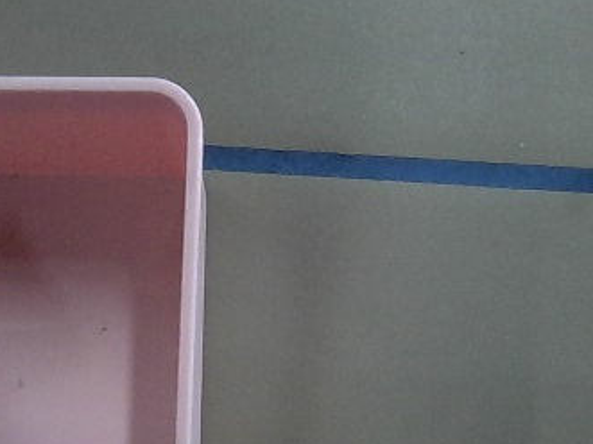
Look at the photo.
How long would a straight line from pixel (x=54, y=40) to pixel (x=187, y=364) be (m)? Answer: 0.175 m
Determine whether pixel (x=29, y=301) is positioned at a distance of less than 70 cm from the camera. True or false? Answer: true
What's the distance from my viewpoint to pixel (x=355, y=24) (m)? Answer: 0.346 m
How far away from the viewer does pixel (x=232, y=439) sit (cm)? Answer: 32.7 cm
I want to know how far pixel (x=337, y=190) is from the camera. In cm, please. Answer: 33.8 cm
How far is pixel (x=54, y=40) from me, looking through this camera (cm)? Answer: 34.5 cm
